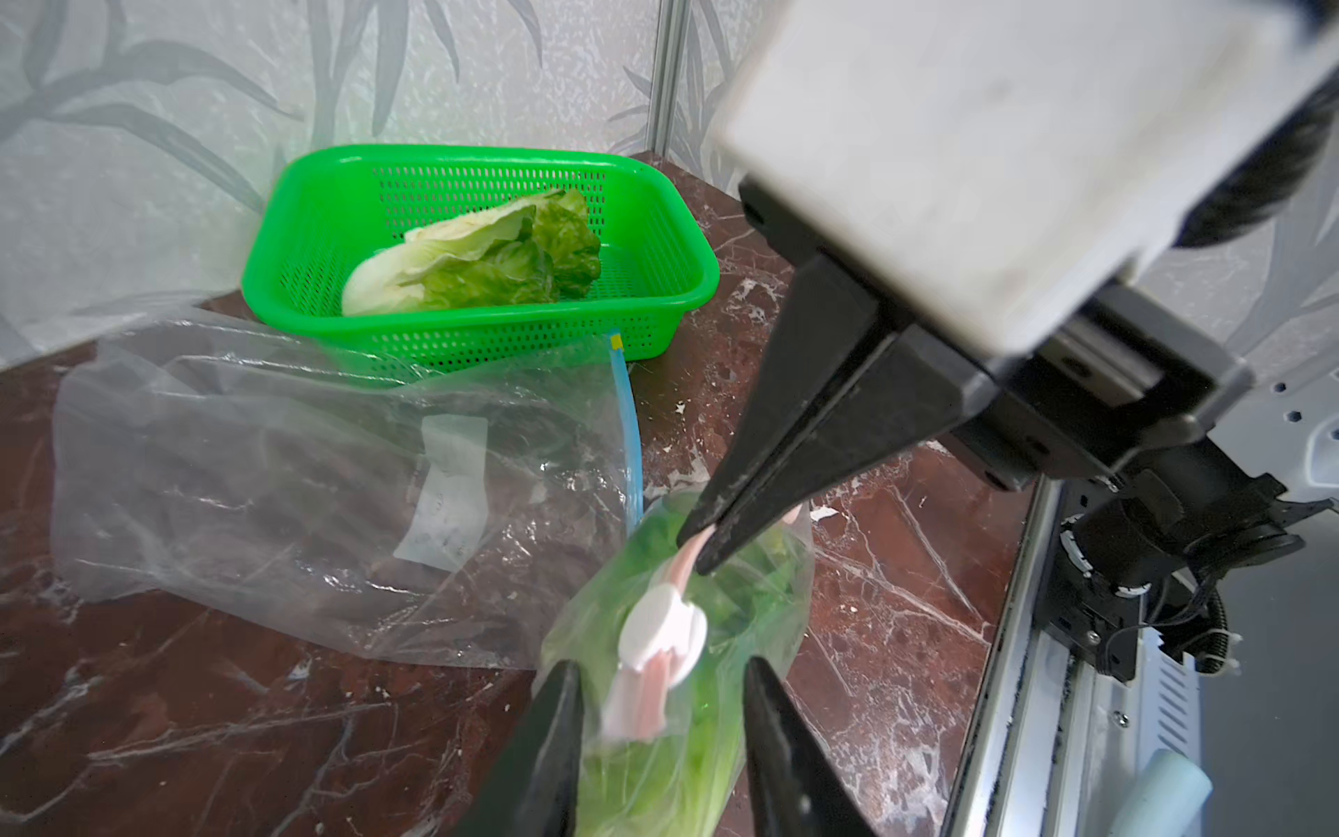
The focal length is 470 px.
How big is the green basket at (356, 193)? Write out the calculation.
Physical size ≈ 37.6 cm
Opposite edges: (252, 249), (718, 268)
Size in the image = √((718 - 252)² + (268 - 249)²) = 466 px
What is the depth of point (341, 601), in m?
0.305
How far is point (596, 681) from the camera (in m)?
0.116
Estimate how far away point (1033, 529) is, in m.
0.438
